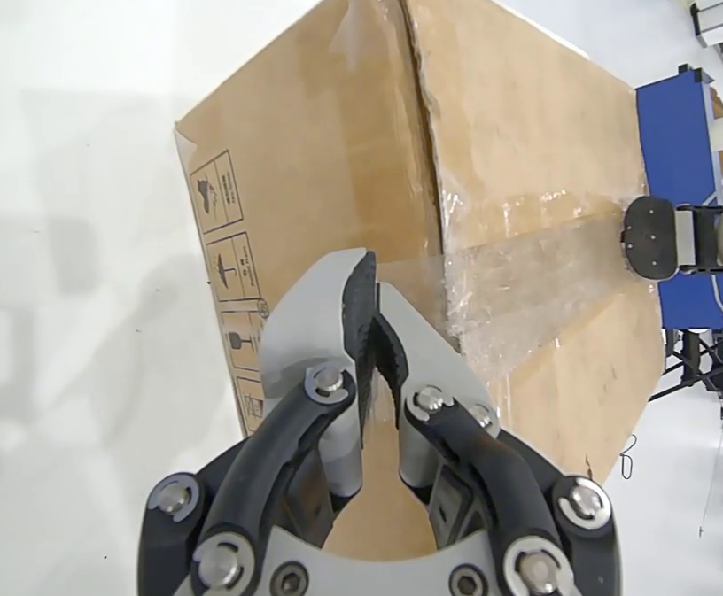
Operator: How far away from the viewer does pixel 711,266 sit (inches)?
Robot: About 11.2 in.
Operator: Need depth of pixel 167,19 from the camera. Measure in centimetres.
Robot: About 22.9 cm.
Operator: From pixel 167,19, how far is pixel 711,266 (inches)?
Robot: About 15.2 in.
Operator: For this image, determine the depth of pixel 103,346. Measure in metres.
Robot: About 0.204 m.
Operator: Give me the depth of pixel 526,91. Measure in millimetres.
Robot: About 184 mm.
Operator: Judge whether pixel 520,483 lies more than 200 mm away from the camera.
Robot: No.
